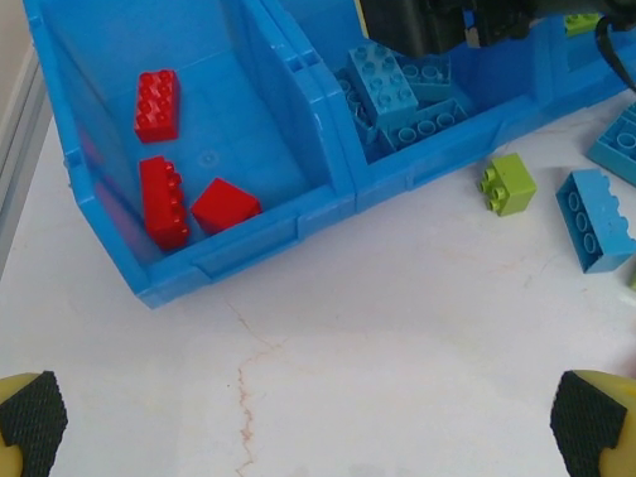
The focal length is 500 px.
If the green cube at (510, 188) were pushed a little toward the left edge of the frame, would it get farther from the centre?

no

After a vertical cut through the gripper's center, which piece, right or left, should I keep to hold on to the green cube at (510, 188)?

right

